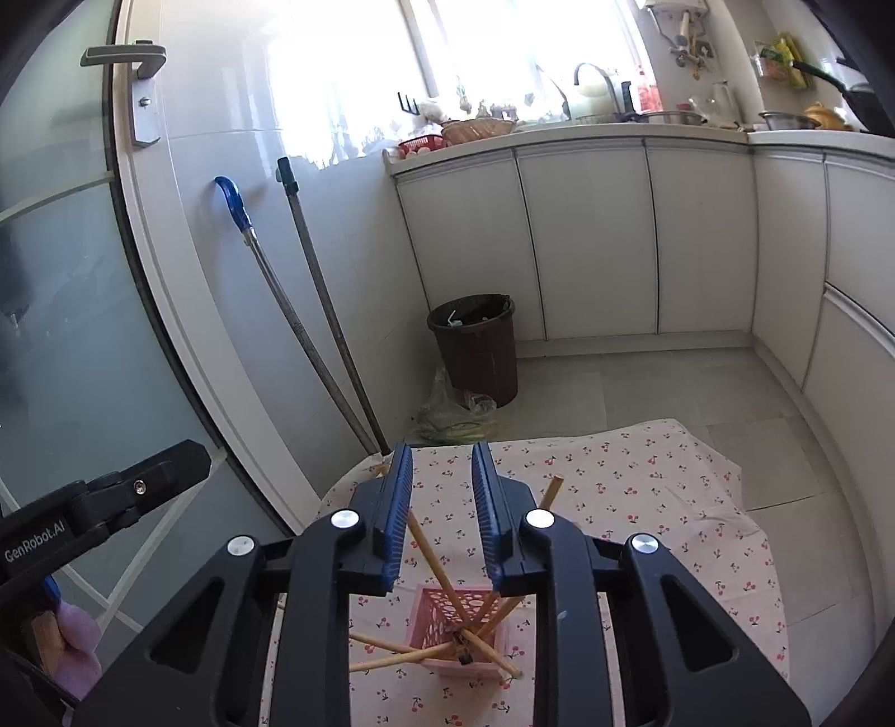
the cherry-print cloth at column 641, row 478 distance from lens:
389 millimeters
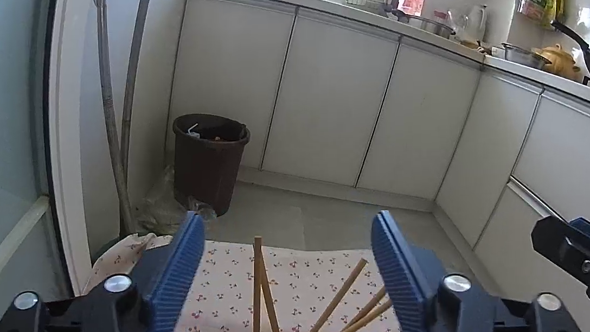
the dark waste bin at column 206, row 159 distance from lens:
1005 millimeters
